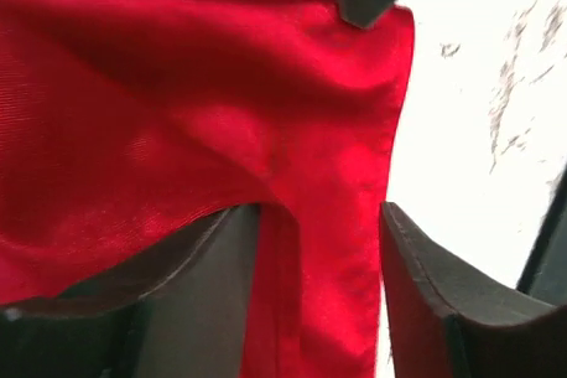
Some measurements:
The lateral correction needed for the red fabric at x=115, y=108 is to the left.
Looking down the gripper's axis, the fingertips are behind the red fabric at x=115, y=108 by 2.2 centimeters.
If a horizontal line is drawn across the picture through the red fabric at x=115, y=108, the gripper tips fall below it.
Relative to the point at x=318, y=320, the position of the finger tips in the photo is higher.
